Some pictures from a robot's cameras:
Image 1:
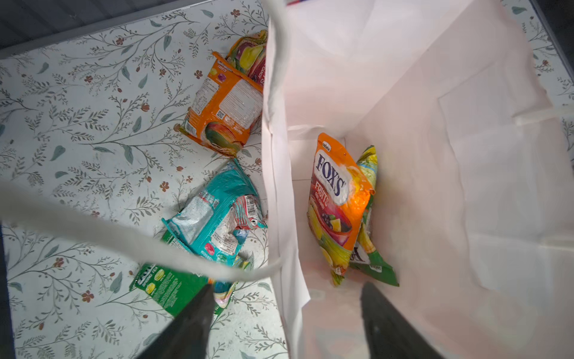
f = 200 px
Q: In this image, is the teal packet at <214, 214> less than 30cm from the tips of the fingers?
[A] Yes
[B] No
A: [A] Yes
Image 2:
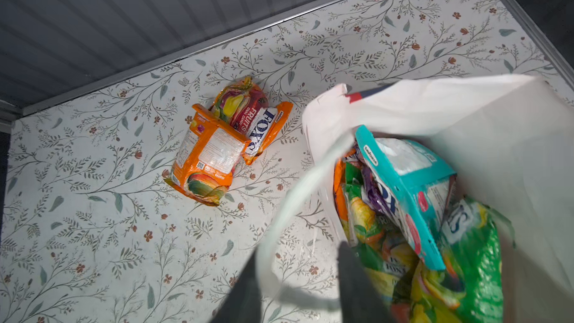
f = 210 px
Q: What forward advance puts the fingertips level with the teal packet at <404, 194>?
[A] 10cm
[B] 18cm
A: [A] 10cm
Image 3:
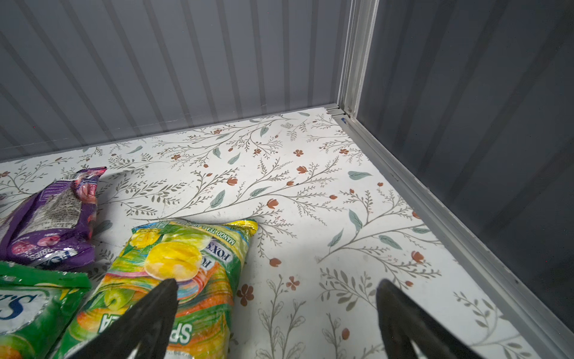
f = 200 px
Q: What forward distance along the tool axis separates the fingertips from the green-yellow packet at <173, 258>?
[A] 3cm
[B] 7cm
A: [B] 7cm
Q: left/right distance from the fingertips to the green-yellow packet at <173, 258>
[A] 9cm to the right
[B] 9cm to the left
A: [B] 9cm to the left
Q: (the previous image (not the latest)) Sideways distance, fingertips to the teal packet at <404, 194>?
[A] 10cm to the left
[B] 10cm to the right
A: [B] 10cm to the right
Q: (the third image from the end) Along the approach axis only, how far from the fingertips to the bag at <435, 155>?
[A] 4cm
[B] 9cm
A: [B] 9cm
